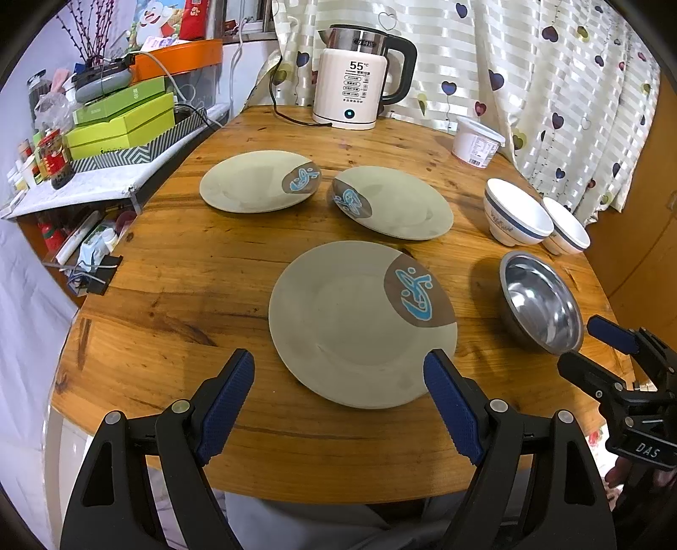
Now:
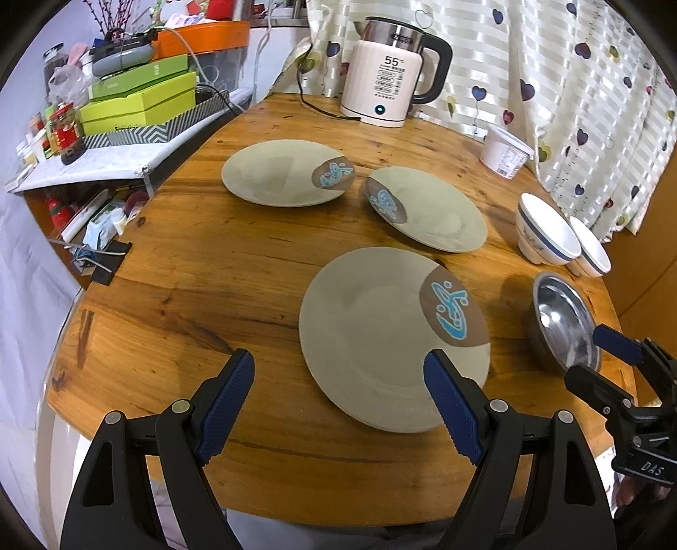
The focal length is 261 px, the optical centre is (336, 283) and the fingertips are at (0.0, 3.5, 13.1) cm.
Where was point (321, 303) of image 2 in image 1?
[289, 296]
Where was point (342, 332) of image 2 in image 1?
[310, 321]
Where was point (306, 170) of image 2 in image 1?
[276, 177]
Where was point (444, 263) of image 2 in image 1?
[409, 251]
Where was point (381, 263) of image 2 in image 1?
[344, 256]
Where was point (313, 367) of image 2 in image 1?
[283, 352]
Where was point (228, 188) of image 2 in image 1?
[206, 200]
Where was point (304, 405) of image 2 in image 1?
[276, 387]
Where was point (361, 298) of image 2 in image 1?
[327, 289]
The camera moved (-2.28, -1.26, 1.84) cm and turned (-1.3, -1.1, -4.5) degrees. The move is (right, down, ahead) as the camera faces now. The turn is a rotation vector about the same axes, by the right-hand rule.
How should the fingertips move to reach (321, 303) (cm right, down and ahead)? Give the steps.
In image 1: (289, 296)
Lens distortion: small
Corrected for the turn = (289, 296) rotated by (1.3, 1.1, 4.5) degrees = (294, 287)
Parallax in x = 294 - 321 = -27 px
Pixels from centre = 294 - 336 = -42 px
Depth = (focal length * move right - pixels from centre * move ahead) / parallax = (261 * (-2.28) - (-42) * 1.84) / (-27) = (-595.08 - (-77.28)) / (-27) = -517.8 / (-27) = 19.2 cm
Right of the camera = (x - centre x) * depth / focal length = (321 - 336) * 19.2 / 261 = -1.1 cm
Down from the camera = (y - centre y) * depth / focal length = (303 - 283) * 19.2 / 261 = 1.5 cm
Offset = (right, down, depth) - fingertips = (-1.1, 1.5, 19.2) - (0.0, 3.5, 13.1) = (-1.1, -2.0, 6.1) cm
Would closing now pinch that exact spot? no
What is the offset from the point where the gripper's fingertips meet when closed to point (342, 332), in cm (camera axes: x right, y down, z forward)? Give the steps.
In image 1: (310, 321)
Lens distortion: small
Corrected for the turn = (310, 321) rotated by (1.3, 1.1, 4.5) degrees = (312, 313)
Parallax in x = 312 - 342 = -30 px
Pixels from centre = 312 - 336 = -24 px
Depth = (focal length * move right - pixels from centre * move ahead) / parallax = (261 * (-2.28) - (-24) * 1.84) / (-30) = (-595.08 - (-44.16)) / (-30) = -550.92 / (-30) = 18.4 cm
Right of the camera = (x - centre x) * depth / focal length = (342 - 336) * 18.4 / 261 = 0.4 cm
Down from the camera = (y - centre y) * depth / focal length = (332 - 283) * 18.4 / 261 = 3.5 cm
Offset = (right, down, depth) - fingertips = (0.4, 3.5, 18.4) - (0.0, 3.5, 13.1) = (0.4, 0.0, 5.3) cm
Would closing now pinch that exact spot? no
